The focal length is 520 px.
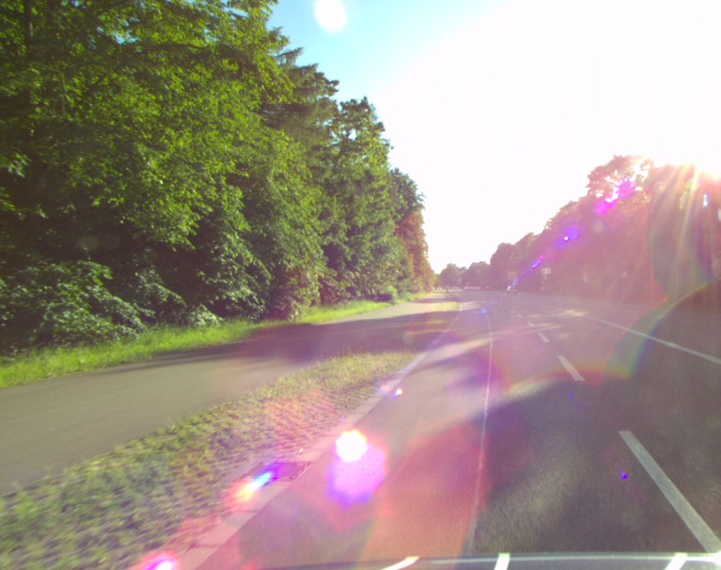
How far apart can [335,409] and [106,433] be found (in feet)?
8.53

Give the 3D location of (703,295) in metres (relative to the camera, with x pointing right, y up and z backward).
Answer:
(25.23, -0.73, -33.54)

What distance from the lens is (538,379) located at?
884cm

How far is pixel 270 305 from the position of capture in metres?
22.7

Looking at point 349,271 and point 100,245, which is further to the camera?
point 349,271

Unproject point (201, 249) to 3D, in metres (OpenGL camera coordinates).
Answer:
(-4.55, 1.09, -18.27)

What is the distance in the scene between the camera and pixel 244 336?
17787 millimetres

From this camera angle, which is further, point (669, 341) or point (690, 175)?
point (690, 175)

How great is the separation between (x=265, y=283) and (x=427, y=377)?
13.3m

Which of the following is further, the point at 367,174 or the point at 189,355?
the point at 367,174

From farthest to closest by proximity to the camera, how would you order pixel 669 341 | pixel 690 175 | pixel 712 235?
pixel 690 175 → pixel 712 235 → pixel 669 341

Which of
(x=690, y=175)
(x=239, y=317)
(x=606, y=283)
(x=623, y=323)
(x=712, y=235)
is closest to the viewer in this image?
(x=623, y=323)

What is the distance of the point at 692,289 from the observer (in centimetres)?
3530

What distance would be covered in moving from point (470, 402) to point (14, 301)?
9.78 metres

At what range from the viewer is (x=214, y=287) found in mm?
17664

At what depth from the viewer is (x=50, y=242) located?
14.2 metres

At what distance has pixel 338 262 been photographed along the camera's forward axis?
3463 cm

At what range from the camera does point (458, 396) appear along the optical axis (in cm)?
796

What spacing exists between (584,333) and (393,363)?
7877 mm

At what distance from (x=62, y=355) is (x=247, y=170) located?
10898 millimetres

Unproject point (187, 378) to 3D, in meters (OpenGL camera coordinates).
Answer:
(-2.99, -1.75, -10.99)

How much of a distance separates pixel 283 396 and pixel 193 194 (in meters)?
5.27

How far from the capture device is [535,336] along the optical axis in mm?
16068
